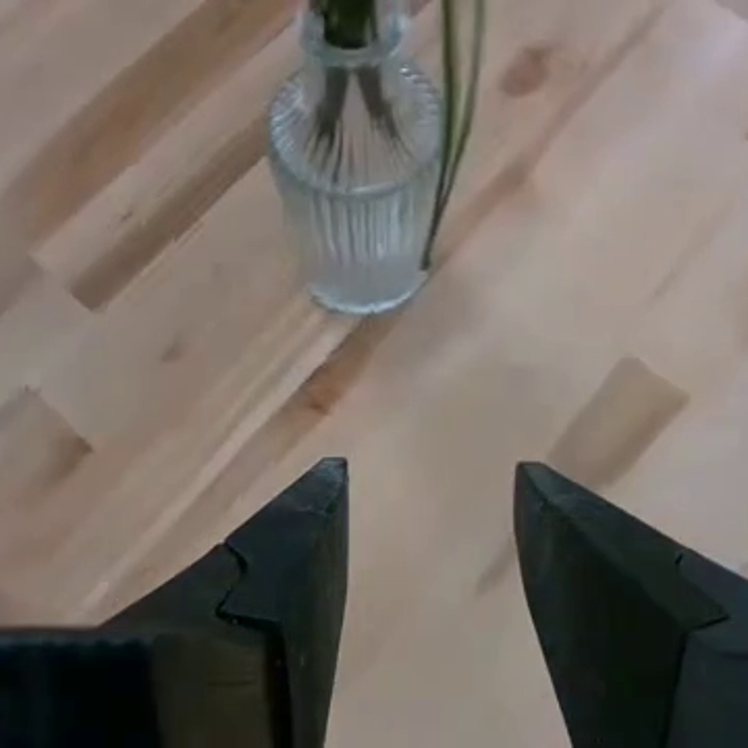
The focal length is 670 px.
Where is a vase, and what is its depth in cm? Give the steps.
Pixel: (358, 107)
Endpoints: (271, 156), (439, 156)
Apparent size = 439 - 271 = 168 px
True size ≈ 5.3 cm
Distance = focal length * true size / apparent size = 670 * 5.3 / 168 = 21.1 cm
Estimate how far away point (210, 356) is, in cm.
27.9
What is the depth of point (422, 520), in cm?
25.8
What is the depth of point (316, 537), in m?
0.078
